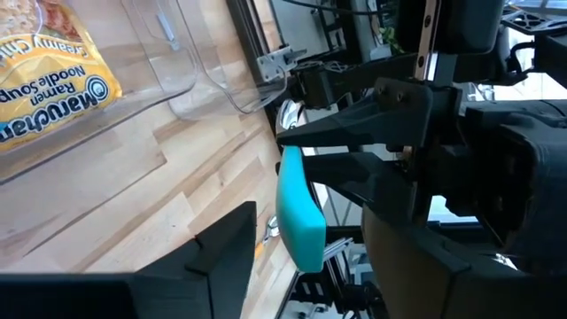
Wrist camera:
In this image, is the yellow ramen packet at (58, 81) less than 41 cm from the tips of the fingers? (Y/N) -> Y
